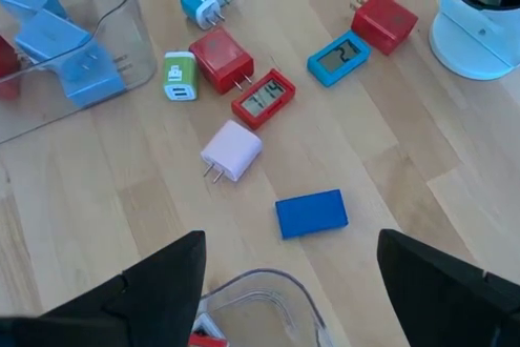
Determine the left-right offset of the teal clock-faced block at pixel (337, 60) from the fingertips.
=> 6.9 centimeters right
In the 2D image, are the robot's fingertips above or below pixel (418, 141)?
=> below
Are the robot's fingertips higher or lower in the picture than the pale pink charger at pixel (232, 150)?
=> lower
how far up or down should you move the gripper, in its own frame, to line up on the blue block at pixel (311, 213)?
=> 7.8 centimeters down
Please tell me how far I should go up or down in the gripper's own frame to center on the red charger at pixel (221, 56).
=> 5.9 centimeters up
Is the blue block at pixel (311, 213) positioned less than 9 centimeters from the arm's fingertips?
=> no
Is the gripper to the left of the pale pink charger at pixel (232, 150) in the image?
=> no
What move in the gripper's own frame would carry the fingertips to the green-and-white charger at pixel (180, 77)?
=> 9.6 centimeters left, 3.9 centimeters up, 26.3 centimeters forward
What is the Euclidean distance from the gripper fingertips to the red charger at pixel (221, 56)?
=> 29.8 centimeters
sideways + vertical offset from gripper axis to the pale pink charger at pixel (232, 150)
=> 4.1 centimeters left, 2.6 centimeters down
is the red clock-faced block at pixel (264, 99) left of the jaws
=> yes
